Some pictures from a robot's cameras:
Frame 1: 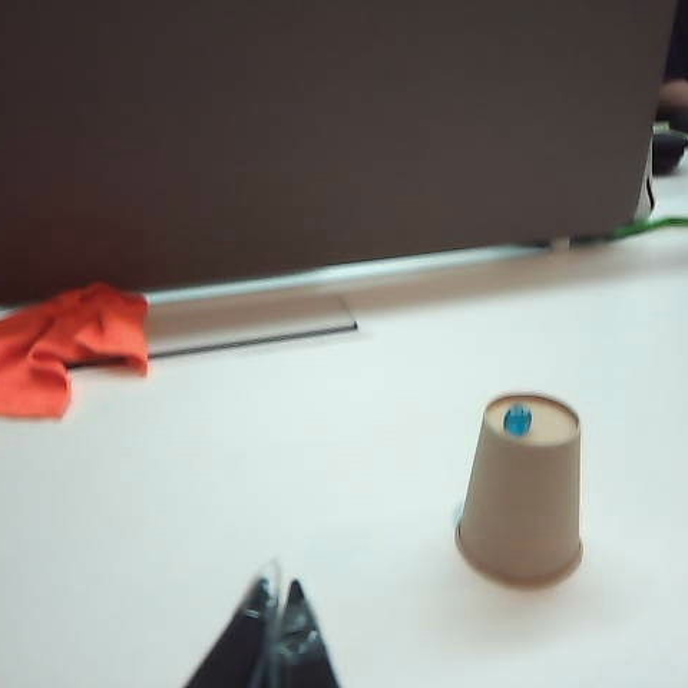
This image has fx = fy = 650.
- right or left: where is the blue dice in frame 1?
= right
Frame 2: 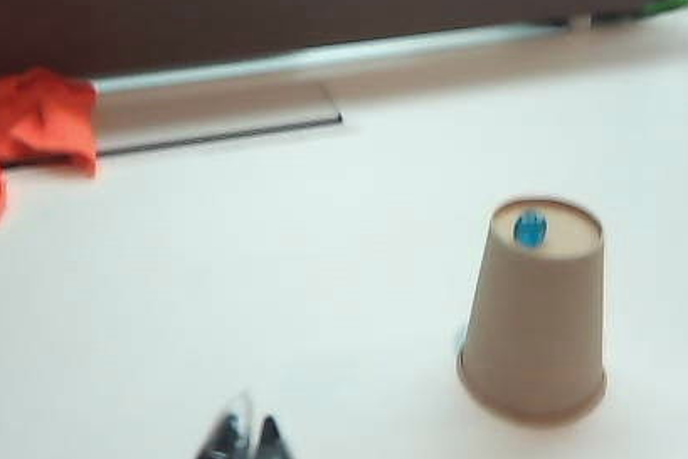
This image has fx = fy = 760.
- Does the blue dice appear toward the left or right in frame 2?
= right
